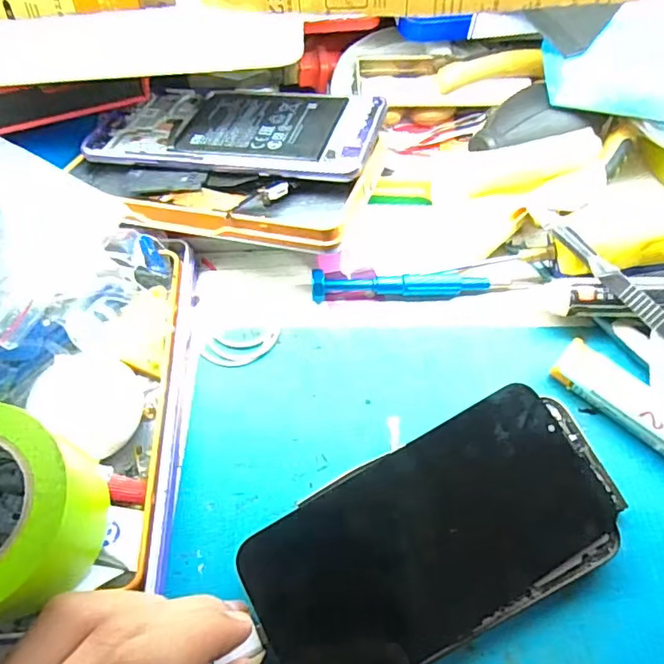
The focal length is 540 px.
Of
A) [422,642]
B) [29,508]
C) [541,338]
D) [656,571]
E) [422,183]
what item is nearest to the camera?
[29,508]

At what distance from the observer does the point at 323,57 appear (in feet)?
1.085

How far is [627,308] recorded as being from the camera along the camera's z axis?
25.1cm

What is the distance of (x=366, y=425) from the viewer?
24.7 centimetres

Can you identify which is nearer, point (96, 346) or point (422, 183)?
point (96, 346)

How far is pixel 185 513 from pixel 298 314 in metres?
0.110

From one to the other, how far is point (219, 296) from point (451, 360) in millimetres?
125

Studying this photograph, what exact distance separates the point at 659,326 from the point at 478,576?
143 millimetres

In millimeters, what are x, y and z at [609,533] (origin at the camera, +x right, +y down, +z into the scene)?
(110, 80, 214)

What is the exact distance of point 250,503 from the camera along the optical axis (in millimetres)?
231

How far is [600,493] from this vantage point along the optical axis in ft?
0.715

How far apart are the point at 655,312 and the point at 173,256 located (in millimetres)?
237

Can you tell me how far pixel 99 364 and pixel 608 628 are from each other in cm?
23.7

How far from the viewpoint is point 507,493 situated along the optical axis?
216mm

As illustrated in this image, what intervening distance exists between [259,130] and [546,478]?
21.9 cm

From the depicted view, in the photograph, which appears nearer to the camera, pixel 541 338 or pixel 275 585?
pixel 275 585

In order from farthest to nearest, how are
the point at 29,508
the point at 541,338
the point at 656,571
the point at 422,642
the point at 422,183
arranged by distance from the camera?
the point at 422,183 → the point at 541,338 → the point at 656,571 → the point at 422,642 → the point at 29,508

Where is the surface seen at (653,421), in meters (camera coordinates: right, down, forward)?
(0.142, 0.039, 0.237)

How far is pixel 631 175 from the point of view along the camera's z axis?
0.337 metres

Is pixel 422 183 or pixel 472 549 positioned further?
pixel 422 183

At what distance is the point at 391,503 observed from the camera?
0.212 m

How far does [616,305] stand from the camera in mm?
253

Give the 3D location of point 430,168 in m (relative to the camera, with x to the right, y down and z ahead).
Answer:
(0.055, -0.091, 0.302)
